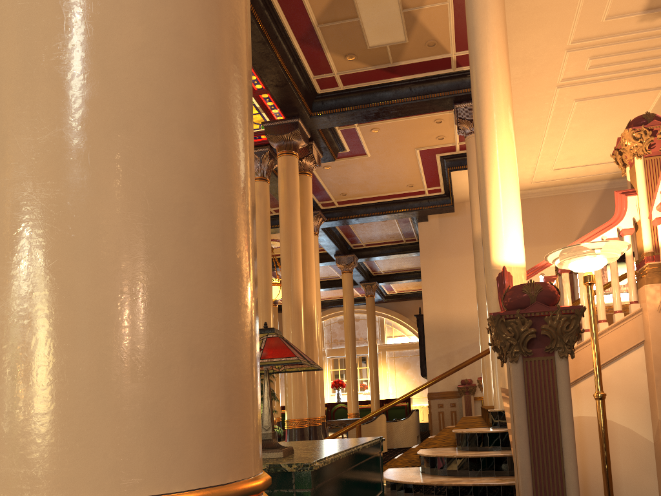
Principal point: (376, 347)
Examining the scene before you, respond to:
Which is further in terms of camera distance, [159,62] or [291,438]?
[291,438]

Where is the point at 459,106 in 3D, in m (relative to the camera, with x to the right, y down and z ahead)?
(1.34, -3.94, 9.19)

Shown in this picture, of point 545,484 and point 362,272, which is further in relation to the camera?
point 362,272

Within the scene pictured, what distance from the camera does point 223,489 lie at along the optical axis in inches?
23.2

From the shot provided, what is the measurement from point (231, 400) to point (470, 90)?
30.9 ft

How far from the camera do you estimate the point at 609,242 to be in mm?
3722

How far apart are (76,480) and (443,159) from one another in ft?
39.8

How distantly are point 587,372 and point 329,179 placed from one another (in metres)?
9.41

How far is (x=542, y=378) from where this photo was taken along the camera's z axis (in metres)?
2.84

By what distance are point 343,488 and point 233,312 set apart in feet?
4.48

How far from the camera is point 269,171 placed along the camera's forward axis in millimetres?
10535

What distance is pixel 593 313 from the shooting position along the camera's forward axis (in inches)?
154

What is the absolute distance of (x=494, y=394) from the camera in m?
4.72

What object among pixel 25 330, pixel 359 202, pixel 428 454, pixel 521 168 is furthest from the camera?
pixel 359 202

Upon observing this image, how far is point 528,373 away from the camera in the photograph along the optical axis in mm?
2864

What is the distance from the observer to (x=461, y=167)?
11.8m

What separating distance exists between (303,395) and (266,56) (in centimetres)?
497

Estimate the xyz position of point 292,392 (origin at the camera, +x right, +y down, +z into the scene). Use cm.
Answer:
(-130, 71, 900)

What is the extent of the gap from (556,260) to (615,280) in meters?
0.98

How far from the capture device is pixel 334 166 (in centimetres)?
1198

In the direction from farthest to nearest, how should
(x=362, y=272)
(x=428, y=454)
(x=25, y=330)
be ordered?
(x=362, y=272) → (x=428, y=454) → (x=25, y=330)

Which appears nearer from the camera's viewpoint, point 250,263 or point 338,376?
point 250,263

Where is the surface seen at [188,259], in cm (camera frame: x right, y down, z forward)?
(-20, -9, 59)
